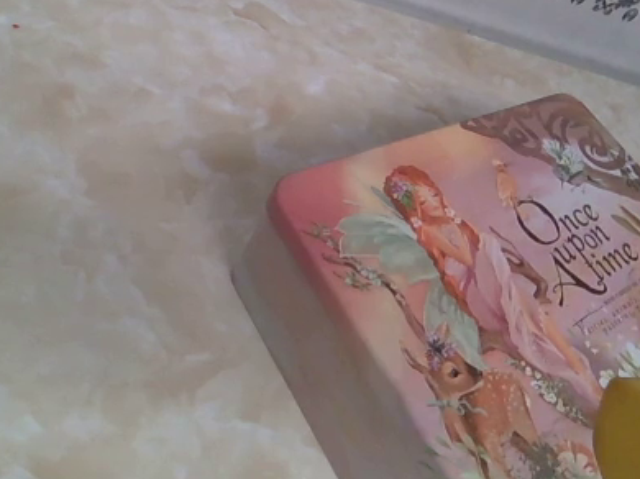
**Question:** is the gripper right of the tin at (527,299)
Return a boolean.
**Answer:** False

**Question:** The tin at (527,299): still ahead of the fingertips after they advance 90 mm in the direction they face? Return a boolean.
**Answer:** True

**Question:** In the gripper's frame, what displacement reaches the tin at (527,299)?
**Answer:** Right 120 mm, then down 115 mm, then forward 179 mm

